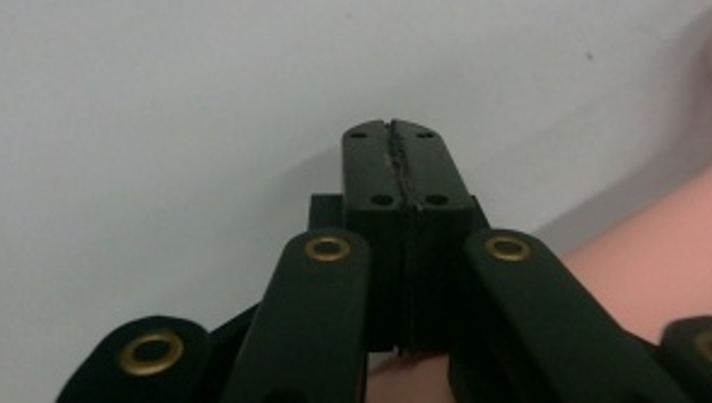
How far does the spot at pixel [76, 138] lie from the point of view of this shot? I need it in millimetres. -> I'd estimate 121 mm.
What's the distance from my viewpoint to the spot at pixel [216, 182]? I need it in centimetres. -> The camera is 11.5 cm from the spot at pixel [216, 182].
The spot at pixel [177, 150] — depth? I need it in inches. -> Looks like 4.7 in.
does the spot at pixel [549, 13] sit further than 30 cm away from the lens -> No.
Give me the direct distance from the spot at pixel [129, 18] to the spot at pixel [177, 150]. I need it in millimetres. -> Approximately 42 mm.
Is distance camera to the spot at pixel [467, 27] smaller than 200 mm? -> Yes.
